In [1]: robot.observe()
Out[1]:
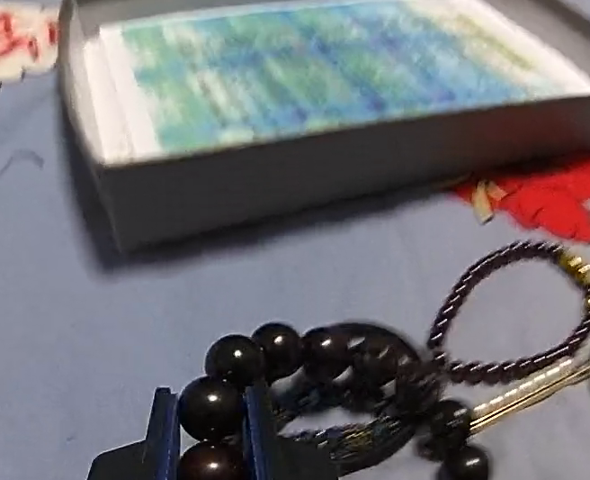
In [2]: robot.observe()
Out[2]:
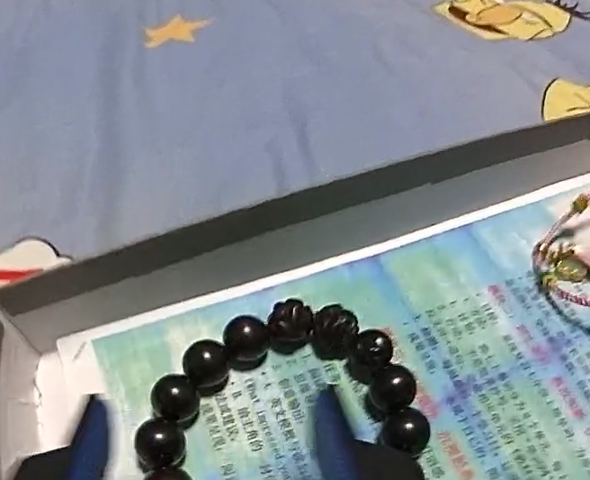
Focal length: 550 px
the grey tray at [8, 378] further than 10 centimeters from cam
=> yes
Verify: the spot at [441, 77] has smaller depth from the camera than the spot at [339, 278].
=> no
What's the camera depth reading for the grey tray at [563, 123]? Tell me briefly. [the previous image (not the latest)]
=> 22.4 centimeters or so.
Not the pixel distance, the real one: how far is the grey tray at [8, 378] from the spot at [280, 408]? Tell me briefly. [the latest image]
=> 8.4 centimeters or so.
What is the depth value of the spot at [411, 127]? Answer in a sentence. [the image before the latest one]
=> The camera is 19.1 centimeters from the spot at [411, 127].
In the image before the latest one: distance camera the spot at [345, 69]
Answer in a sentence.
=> I'd say 28.5 centimeters.
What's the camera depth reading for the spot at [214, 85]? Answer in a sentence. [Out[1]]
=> The spot at [214, 85] sits about 26.3 centimeters away.
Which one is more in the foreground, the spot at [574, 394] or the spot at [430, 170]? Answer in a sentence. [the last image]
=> It's the spot at [574, 394].
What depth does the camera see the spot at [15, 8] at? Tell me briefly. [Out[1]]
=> About 32.7 centimeters from the camera.
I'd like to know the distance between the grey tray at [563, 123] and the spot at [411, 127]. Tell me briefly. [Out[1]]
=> About 8.7 centimeters, straight-line.
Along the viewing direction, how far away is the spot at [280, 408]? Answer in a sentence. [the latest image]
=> The spot at [280, 408] sits about 16.1 centimeters away.
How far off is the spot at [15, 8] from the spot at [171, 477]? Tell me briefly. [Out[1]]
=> 36.0 centimeters or so.
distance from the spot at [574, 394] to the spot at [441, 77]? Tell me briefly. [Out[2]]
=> approx 20.0 centimeters
